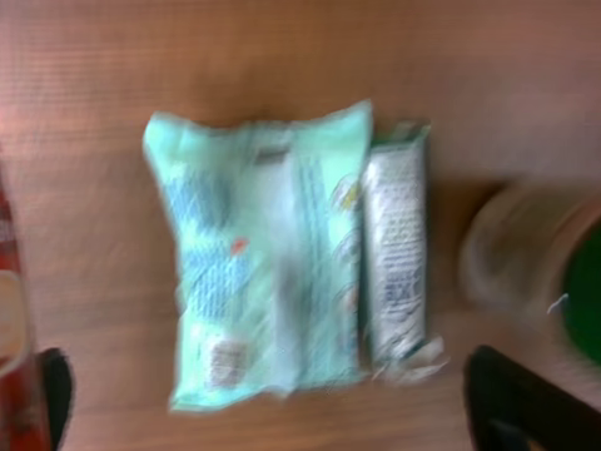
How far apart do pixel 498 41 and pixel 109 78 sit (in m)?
0.17

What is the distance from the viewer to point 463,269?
20.2 cm

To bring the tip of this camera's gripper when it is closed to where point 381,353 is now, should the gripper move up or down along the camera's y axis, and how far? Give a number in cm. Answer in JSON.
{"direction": "down", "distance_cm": 1.9}

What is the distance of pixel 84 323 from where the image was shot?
17.4 cm

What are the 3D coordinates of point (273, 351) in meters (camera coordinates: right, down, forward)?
(-0.011, 0.049, 0.158)

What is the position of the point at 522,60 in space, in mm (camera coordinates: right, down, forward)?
(99, -74, 189)

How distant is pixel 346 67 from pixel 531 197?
0.301ft

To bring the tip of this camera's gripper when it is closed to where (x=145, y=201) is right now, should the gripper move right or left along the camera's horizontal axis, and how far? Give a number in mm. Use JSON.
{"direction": "left", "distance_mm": 58}

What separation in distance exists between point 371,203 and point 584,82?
127mm

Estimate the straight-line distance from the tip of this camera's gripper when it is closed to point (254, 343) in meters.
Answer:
0.07

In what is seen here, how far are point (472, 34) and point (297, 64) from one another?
3.11 inches

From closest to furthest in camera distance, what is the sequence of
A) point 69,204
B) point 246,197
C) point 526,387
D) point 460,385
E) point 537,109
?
point 526,387 → point 246,197 → point 69,204 → point 537,109 → point 460,385

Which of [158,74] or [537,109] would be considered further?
[537,109]

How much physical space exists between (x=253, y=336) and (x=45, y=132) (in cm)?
11.7

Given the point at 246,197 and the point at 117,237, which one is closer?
the point at 246,197

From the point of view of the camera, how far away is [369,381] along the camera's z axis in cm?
20.8

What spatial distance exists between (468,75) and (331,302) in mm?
118

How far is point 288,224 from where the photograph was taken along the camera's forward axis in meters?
0.15

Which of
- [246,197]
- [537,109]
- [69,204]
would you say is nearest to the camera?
[246,197]

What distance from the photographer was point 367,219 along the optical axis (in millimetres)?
156

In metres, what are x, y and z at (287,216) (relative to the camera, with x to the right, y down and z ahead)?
(-0.005, -0.003, 0.145)

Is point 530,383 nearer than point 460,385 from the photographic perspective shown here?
Yes

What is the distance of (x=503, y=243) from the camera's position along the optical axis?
167mm

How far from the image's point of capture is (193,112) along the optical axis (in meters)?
0.17

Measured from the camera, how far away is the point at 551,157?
0.20m

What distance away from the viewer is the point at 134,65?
0.518 feet

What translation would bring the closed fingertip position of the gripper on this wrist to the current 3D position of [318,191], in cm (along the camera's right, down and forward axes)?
(1.4, -4.6, 5.0)
